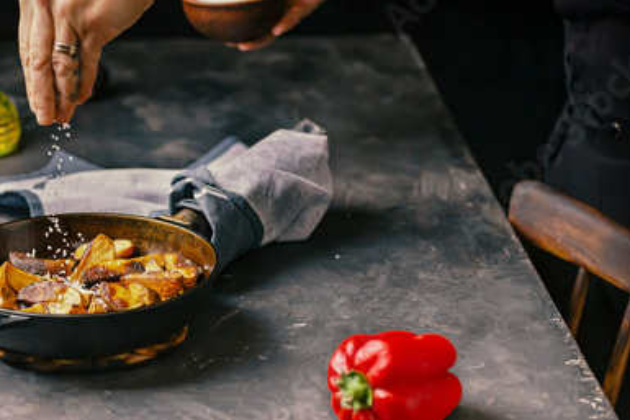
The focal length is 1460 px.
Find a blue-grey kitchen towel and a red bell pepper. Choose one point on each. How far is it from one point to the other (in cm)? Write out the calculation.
Blue-grey kitchen towel: at (207, 187), depth: about 146.3 cm
Red bell pepper: at (393, 376), depth: about 117.7 cm
Difference across the image: about 21.7 cm
Depth difference = 146.3 - 117.7 = 28.6 cm
Distance = sqrt(difference across the image^2 + depth difference^2) = sqrt(21.7^2 + 28.6^2) = 35.9 cm
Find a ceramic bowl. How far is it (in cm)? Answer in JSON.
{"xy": [238, 12], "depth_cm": 167.1}
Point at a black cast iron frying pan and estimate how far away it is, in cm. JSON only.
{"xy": [89, 324], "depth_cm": 120.2}
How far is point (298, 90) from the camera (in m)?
1.972
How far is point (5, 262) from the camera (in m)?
1.321
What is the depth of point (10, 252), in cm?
136.1
